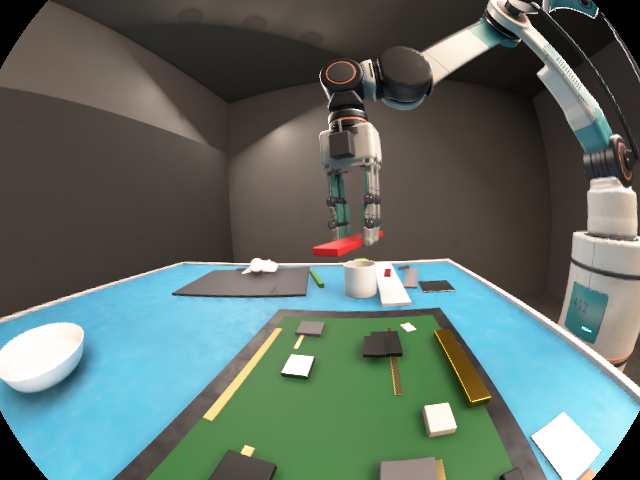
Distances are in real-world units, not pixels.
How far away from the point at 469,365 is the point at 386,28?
196.0cm

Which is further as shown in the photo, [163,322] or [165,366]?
[163,322]

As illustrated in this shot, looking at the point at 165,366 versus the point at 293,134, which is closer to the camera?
the point at 165,366

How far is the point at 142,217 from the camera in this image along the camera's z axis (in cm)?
106.2

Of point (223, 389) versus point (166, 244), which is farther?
point (166, 244)

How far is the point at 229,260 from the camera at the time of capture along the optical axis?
2067 millimetres

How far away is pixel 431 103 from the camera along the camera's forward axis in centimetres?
167.7

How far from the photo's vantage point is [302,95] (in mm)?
1916

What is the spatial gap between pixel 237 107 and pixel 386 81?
2.454 meters

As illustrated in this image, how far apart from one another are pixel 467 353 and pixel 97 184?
158.4 cm

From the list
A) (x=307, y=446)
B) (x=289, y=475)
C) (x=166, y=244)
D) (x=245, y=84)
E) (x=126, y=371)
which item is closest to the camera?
(x=289, y=475)

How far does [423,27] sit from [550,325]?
6.313 feet

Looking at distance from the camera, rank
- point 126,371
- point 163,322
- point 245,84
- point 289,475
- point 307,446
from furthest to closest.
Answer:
point 245,84, point 163,322, point 126,371, point 307,446, point 289,475

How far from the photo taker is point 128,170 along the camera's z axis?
3.019 feet

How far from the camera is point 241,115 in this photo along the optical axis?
2065 millimetres

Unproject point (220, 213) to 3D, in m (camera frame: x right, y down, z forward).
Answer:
(-0.953, -0.254, 1.937)

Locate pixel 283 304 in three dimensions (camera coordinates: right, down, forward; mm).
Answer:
(-105, 185, 604)

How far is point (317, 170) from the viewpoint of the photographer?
198.2 centimetres

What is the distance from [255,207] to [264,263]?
130.3 cm

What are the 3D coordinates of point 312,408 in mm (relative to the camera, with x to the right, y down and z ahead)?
(-9, 198, 203)

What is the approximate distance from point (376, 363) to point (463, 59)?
1.847ft

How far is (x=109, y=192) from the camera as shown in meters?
0.801

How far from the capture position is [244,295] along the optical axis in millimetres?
659
